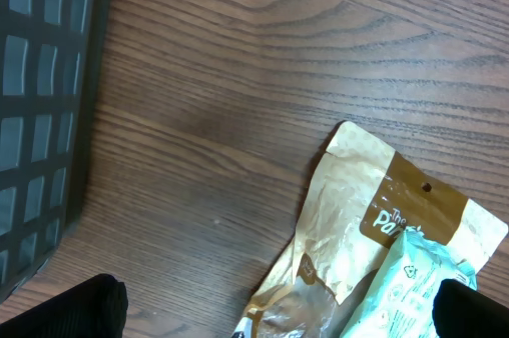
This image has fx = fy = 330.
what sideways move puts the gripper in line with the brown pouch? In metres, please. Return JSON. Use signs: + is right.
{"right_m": 0.07}
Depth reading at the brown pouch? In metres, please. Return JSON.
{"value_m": 0.22}
